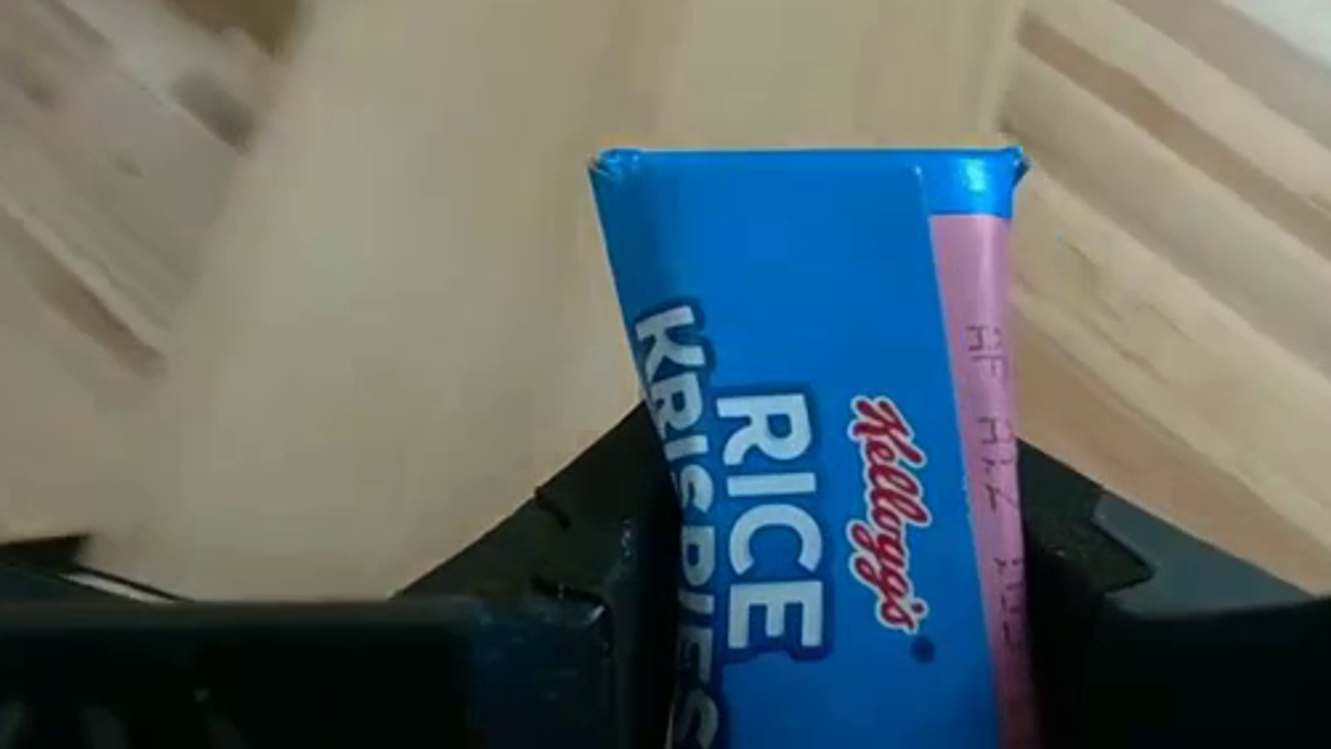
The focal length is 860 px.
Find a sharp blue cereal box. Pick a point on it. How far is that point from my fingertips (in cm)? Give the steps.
Where the fingertips would meet: at (808, 418), depth: about 10.9 cm
Sharp blue cereal box: at (814, 431), depth: about 7.0 cm
Forward = object depth - fingertip depth = 7.0 - 10.9 = -3.9 cm
Right of the fingertips: about -0.3 cm
Down from the fingertips: about -0.5 cm
Total distance = sqrt(forward^2 + right^2 + down^2) = sqrt((-3.9)^2 + (-0.3)^2 + (-0.5)^2) = 3.9 cm
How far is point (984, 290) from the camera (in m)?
0.074
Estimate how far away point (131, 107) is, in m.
0.402
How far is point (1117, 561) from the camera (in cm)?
6.3
